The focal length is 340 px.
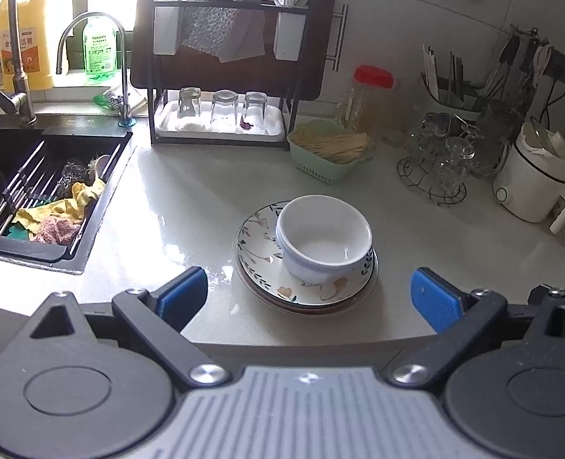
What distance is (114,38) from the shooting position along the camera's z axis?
0.699m

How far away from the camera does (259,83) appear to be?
0.654 m

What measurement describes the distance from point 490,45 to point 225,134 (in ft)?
2.338

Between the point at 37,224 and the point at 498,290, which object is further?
the point at 37,224

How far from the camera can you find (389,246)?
0.553 meters

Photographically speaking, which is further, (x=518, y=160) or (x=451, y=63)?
(x=451, y=63)

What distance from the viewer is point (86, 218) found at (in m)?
0.535

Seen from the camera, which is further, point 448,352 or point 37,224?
point 37,224

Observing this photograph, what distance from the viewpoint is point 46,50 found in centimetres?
62.3

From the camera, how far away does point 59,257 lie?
43.5 centimetres

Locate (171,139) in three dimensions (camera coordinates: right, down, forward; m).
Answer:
(-0.232, -0.180, 0.667)

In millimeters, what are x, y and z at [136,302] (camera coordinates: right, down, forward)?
(-42, 22, 92)

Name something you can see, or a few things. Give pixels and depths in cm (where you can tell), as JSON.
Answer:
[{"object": "jar", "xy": [368, 95], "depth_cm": 67.2}, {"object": "white kettle", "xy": [537, 183], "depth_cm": 58.9}, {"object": "glass stand", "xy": [439, 165]}, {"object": "green basket", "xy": [329, 151], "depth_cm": 62.4}, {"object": "white bowl", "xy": [324, 238], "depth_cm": 48.7}, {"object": "black sink", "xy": [11, 187]}]

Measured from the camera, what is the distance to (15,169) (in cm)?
55.2

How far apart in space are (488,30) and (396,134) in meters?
0.389

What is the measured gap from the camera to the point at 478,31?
659 mm

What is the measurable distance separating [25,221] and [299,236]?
545 millimetres

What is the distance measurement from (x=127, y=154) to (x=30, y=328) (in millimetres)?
631
